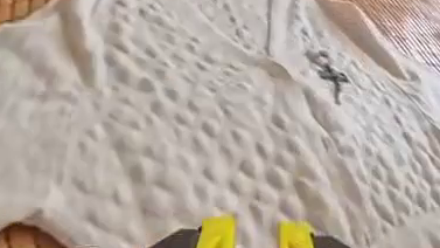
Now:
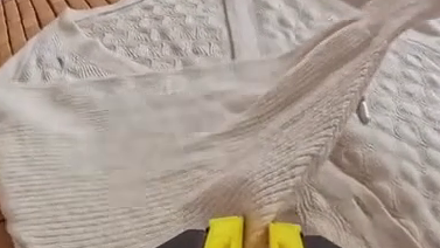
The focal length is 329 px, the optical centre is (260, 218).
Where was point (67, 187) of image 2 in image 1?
[149, 65]
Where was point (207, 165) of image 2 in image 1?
[241, 87]
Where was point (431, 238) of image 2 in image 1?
[359, 173]
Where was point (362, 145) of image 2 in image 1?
[332, 112]
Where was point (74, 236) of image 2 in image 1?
[149, 91]
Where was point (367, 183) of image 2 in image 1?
[330, 130]
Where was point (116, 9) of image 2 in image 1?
out of view
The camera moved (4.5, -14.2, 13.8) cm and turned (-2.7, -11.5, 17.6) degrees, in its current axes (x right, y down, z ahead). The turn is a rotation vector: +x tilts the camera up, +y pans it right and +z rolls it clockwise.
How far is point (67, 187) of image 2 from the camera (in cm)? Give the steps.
Same point in image 1: (149, 65)
Lens distortion: too large to triangulate
Estimated depth ≈ 24.8 cm
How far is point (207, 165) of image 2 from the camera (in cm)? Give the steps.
Same point in image 1: (241, 87)
Lens distortion: too large to triangulate
Estimated depth ≈ 26.0 cm
